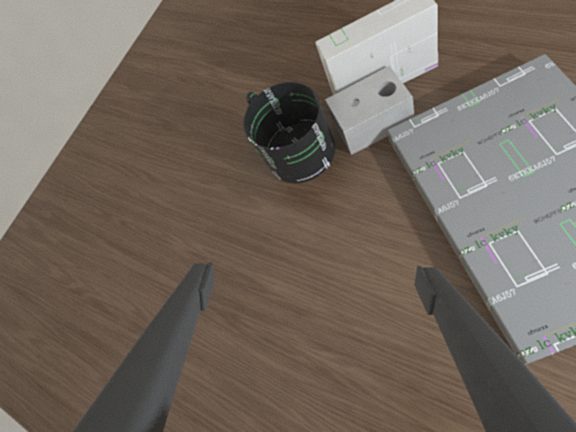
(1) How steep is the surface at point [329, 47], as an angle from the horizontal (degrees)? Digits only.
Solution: 0
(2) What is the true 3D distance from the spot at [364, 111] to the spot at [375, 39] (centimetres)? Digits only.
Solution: 6.9
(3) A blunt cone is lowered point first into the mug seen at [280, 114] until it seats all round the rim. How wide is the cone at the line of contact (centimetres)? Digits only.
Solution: 7.8
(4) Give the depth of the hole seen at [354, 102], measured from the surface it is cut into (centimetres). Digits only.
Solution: 0.4
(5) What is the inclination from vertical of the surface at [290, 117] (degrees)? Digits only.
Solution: 0
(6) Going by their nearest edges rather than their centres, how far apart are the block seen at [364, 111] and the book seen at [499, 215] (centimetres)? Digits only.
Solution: 0.6
